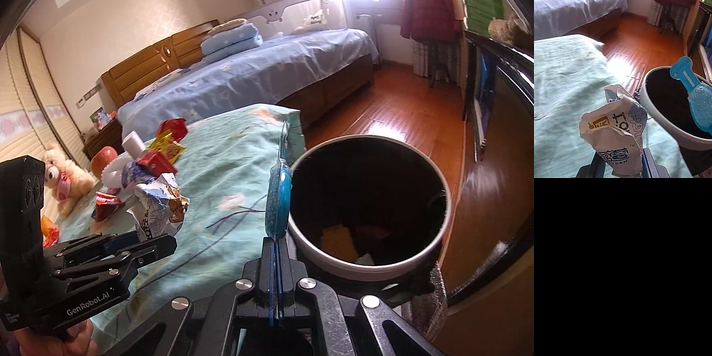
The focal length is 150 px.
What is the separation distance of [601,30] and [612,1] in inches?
12.08

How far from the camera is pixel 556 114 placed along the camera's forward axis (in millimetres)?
171

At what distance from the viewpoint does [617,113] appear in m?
0.097

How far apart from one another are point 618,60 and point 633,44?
39.7cm

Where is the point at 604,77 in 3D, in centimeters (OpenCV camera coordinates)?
(-2.9, -1.7, 23.6)

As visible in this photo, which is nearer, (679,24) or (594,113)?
(594,113)

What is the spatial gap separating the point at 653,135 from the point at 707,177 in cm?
34.8

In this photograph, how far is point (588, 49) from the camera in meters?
0.302

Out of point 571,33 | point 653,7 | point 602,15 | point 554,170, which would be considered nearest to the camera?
point 554,170

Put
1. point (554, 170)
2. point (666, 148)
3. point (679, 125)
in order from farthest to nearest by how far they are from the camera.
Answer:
point (679, 125) > point (666, 148) > point (554, 170)

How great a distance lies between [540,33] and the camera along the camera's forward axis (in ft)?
1.999

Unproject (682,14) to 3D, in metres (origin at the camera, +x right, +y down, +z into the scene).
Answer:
(0.884, -1.156, 2.027)

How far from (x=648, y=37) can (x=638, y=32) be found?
0.141m

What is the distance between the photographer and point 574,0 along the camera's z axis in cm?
80.8

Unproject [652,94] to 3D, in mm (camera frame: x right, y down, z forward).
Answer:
(66, 11, 344)

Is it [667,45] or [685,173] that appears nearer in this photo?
[685,173]

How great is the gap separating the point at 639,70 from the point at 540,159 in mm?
1098

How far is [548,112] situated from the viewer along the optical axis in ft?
0.566

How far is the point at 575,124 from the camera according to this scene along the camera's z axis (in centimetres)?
17.0

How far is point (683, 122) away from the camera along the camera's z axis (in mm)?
388

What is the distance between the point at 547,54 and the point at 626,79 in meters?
0.815

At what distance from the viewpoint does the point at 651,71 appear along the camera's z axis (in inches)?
12.32

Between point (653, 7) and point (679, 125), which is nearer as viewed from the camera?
point (679, 125)
